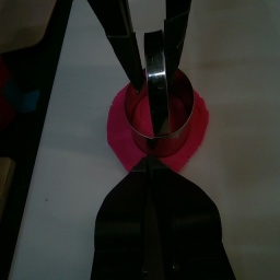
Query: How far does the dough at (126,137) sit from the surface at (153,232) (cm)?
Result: around 6.3 centimetres
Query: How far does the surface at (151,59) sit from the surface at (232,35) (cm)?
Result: around 13.0 centimetres
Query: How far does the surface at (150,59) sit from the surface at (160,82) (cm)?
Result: around 1.2 centimetres
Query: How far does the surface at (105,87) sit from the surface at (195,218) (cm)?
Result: around 14.4 centimetres
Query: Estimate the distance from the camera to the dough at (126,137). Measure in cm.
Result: around 15.0 centimetres
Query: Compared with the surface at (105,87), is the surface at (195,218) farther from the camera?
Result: no
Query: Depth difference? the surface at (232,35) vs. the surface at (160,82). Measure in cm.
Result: around 7.7 centimetres
